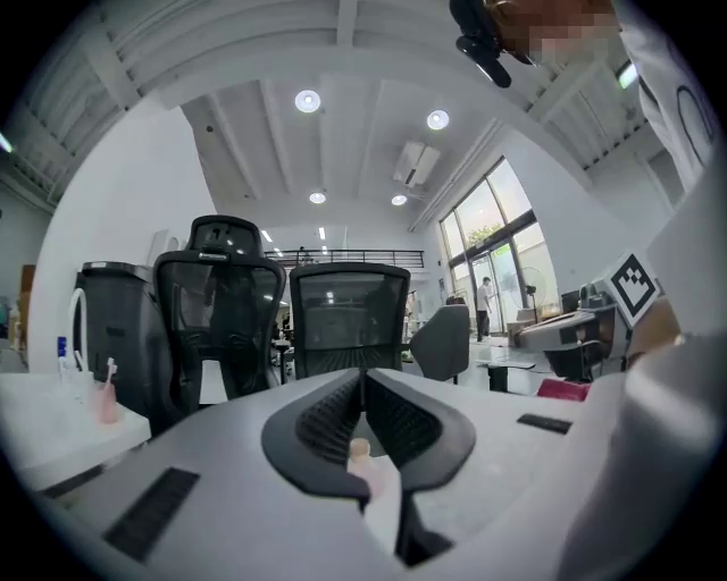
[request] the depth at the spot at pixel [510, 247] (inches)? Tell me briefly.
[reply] The range from the camera to the spot at pixel [510, 247] is 134.9 inches.
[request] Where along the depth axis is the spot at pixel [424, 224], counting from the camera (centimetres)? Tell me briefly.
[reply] The depth of the spot at pixel [424, 224] is 672.2 centimetres.
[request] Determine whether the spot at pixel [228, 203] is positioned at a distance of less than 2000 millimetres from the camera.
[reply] No.
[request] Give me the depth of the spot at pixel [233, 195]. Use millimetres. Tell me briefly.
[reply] The spot at pixel [233, 195] is at a depth of 5118 millimetres.
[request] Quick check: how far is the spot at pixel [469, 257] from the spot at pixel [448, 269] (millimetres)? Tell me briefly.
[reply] Straight-line distance, the spot at pixel [469, 257] to the spot at pixel [448, 269]: 1055 millimetres.
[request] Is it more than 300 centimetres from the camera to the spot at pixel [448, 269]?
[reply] Yes.
